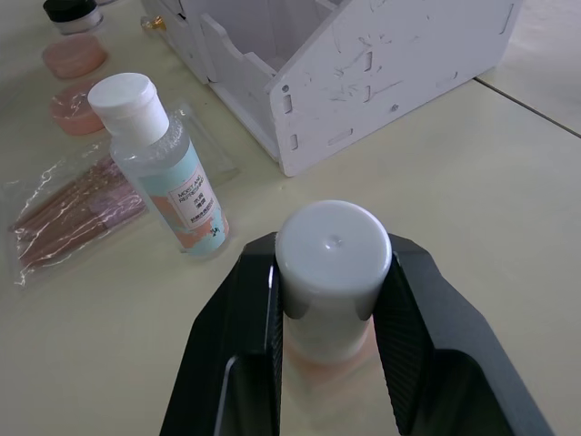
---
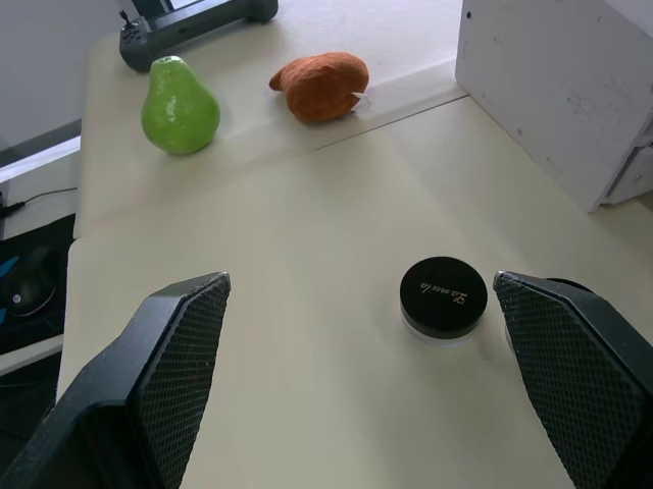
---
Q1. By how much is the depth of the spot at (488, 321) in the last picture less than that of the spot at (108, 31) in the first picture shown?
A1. 12.2 centimetres

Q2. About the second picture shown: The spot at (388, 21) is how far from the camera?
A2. 49.1 centimetres

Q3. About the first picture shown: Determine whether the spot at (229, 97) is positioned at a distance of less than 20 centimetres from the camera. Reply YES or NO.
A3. NO

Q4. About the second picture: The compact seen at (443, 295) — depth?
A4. 24.5 centimetres

